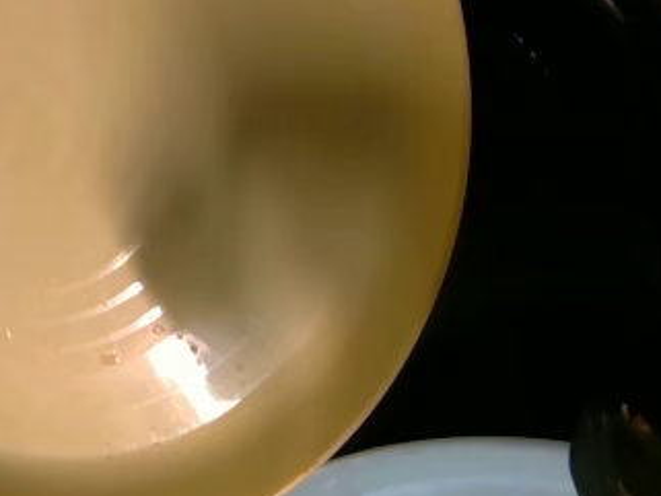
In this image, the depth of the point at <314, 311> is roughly 13.7 centimeters.
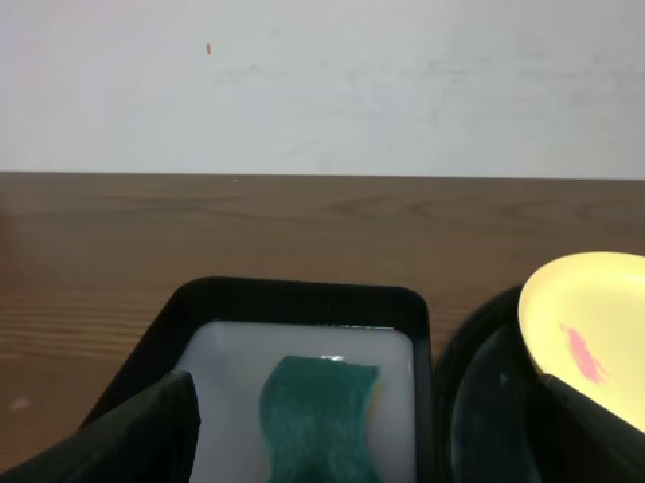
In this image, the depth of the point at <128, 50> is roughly 55.5 centimeters.
